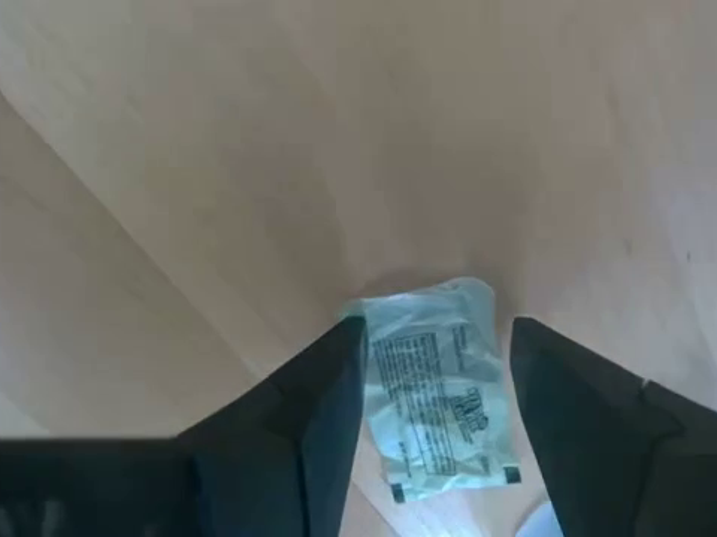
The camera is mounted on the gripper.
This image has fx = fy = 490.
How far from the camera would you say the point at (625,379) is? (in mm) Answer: about 73 millimetres
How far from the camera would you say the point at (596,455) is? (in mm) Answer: about 69 millimetres
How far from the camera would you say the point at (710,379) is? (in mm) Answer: about 116 millimetres
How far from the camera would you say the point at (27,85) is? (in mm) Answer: about 84 millimetres
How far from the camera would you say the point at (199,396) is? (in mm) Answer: about 111 millimetres
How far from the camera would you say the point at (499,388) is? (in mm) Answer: about 114 millimetres
